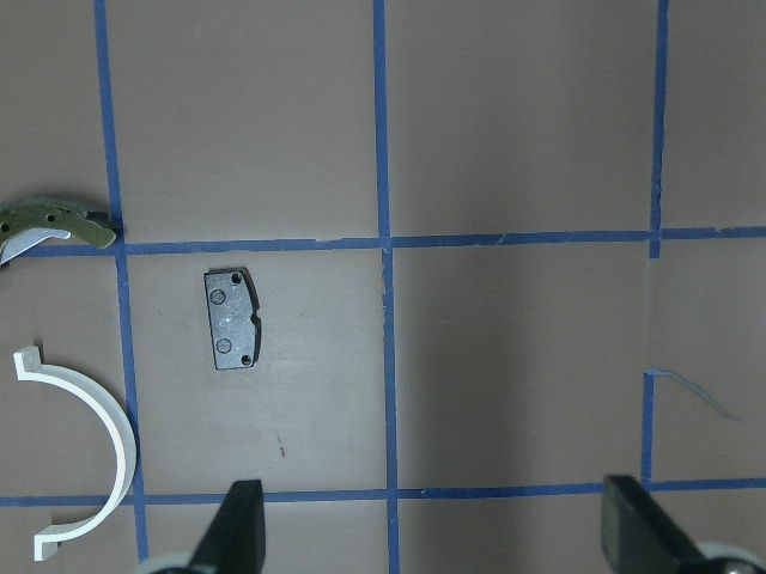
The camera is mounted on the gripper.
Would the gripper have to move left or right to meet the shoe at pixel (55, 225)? Left.
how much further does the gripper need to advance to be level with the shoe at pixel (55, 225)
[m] 0.326m.
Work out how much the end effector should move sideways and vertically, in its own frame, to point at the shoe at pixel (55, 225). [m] Left 0.300m, up 0.076m.
